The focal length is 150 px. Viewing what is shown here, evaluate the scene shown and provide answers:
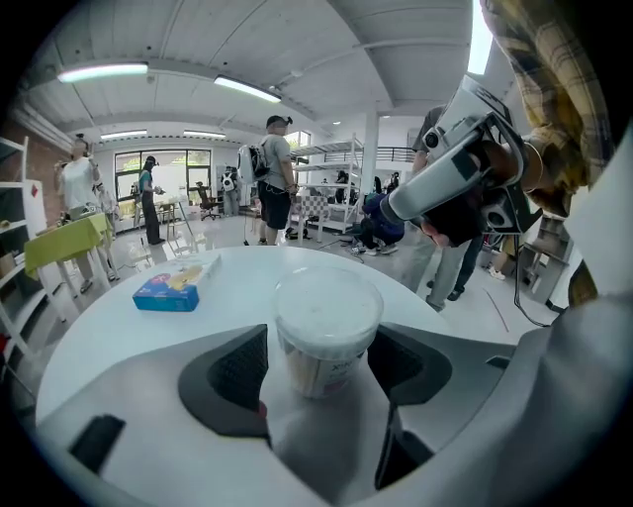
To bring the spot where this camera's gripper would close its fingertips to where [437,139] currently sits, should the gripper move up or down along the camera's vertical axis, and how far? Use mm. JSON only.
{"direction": "up", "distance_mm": 177}

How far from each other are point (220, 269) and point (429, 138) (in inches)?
13.73

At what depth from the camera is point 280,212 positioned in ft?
5.459

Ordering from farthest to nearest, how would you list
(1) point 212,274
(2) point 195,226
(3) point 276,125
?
1. (2) point 195,226
2. (3) point 276,125
3. (1) point 212,274

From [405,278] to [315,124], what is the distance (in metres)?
4.202

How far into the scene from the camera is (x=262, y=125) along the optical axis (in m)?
3.449

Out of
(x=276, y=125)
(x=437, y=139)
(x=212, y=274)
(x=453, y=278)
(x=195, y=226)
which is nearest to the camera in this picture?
(x=437, y=139)

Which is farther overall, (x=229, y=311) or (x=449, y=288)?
(x=449, y=288)

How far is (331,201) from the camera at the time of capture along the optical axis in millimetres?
3088

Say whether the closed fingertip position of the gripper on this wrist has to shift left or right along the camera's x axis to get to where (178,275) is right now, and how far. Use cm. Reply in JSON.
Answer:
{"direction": "left", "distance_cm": 19.8}

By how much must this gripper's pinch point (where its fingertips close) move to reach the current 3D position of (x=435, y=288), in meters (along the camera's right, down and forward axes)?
(0.819, 0.200, 0.763)

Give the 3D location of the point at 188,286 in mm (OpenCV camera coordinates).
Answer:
(-154, 41, 143)

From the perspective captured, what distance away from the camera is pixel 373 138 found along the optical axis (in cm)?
241.9

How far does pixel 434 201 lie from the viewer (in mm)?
88

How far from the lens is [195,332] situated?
115 mm

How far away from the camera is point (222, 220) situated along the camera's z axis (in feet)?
12.921

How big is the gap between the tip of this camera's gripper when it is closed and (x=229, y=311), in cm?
11.7

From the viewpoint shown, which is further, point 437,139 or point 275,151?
point 275,151

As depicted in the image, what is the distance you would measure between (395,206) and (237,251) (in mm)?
314

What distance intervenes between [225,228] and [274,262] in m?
3.585

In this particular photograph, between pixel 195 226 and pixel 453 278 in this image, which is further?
pixel 195 226

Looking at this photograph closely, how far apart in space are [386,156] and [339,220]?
21.212 ft

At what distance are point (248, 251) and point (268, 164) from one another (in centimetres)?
148.2

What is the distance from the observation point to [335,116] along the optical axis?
8.979 ft

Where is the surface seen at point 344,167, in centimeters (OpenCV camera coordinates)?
(56.9, -177.4, 285.9)

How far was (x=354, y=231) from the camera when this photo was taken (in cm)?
282.5

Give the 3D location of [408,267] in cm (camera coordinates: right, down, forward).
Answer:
(65.9, 11.1, 97.8)
